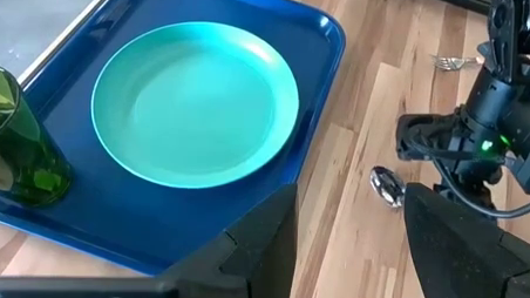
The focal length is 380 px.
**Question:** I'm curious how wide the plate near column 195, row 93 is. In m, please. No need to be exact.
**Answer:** around 0.25 meters

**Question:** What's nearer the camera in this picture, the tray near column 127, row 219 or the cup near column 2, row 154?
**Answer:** the cup

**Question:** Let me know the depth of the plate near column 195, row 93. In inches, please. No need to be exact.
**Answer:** around 21 inches

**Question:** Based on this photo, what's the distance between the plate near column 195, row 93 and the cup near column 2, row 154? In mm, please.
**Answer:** around 237 millimeters

